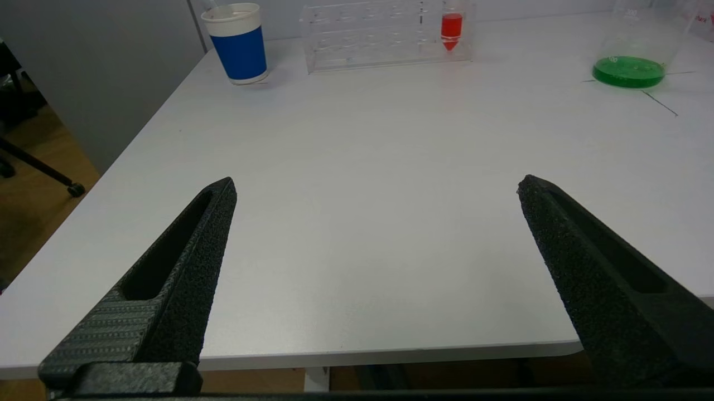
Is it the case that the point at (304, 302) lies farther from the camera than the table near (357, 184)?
No
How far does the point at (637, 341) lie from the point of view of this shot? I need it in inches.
Around 2.7 in
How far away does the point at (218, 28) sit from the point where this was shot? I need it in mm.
Around 472 mm
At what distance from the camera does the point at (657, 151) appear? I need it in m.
Around 0.327 m
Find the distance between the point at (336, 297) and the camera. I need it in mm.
Around 246 mm
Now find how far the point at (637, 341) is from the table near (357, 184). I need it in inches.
Around 10.7 in
